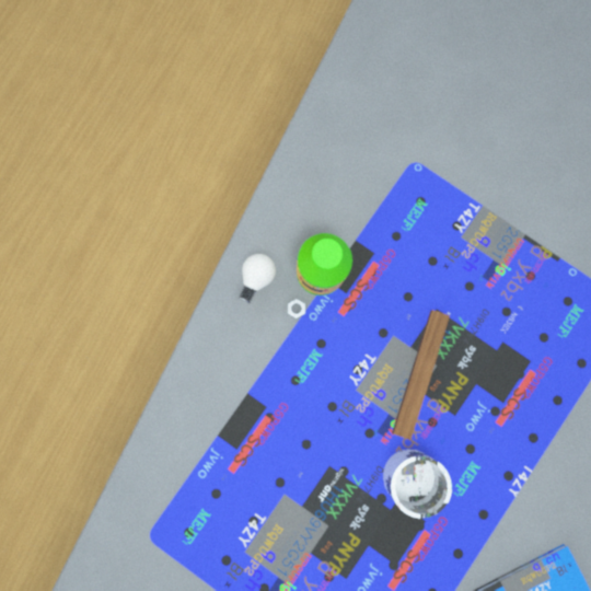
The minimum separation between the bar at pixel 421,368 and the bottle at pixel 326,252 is 109 millimeters.
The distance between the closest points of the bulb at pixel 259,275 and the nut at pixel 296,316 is 32 millimeters.
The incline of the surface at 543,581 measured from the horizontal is 0°.
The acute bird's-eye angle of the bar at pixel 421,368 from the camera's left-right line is 71°.
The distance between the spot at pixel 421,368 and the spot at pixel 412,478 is 127 millimeters.
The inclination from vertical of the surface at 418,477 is 90°.
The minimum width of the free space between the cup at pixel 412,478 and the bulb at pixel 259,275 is 239 millimeters.
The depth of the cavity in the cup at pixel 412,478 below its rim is 57 millimeters.
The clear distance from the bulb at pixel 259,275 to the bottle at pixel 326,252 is 24 millimeters.
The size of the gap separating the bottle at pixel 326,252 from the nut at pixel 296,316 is 15 millimeters.
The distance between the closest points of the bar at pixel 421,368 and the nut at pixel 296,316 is 139 millimeters.
